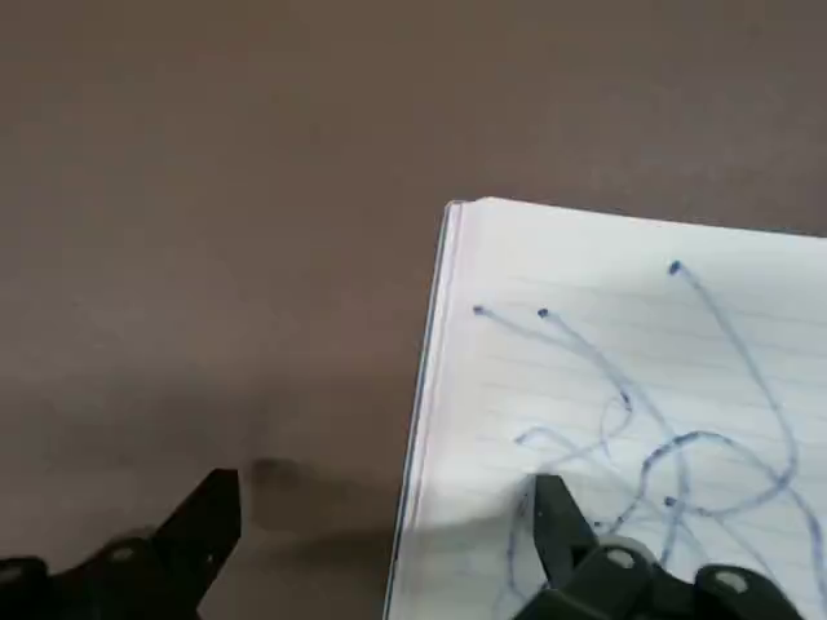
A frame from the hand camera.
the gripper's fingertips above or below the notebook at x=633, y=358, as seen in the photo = Below
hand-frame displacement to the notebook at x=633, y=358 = Right by 7.1 cm, up by 4.0 cm, back by 0.6 cm
